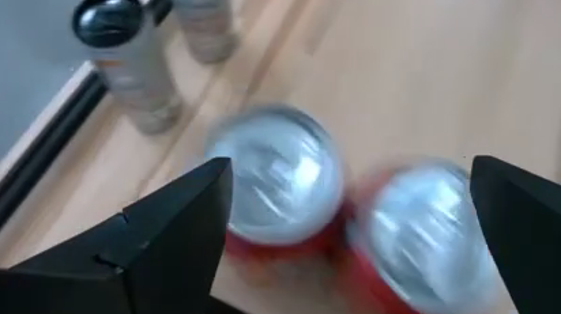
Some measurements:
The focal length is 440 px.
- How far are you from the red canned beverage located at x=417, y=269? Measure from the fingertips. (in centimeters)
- 7 cm
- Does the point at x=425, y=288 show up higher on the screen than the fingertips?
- no
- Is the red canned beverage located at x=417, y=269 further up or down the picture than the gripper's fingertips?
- down
